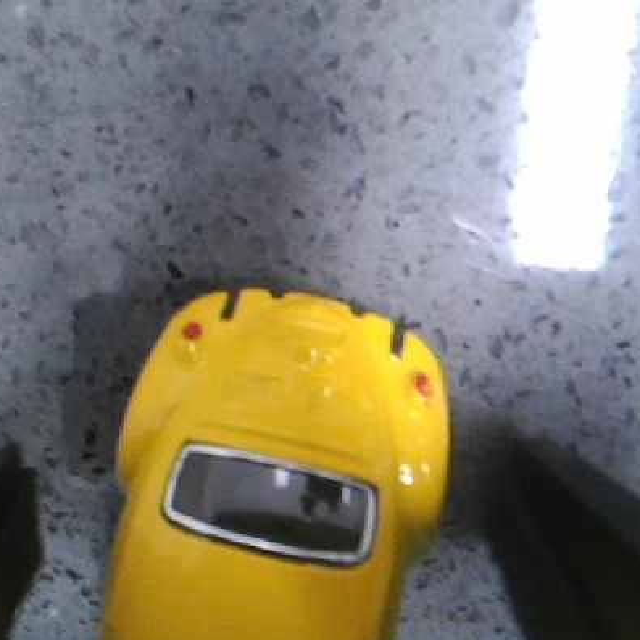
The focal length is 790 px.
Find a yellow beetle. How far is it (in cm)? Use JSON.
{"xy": [282, 461], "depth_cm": 9.7}
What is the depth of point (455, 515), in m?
0.126
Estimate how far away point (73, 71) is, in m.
0.116
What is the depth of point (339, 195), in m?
0.115
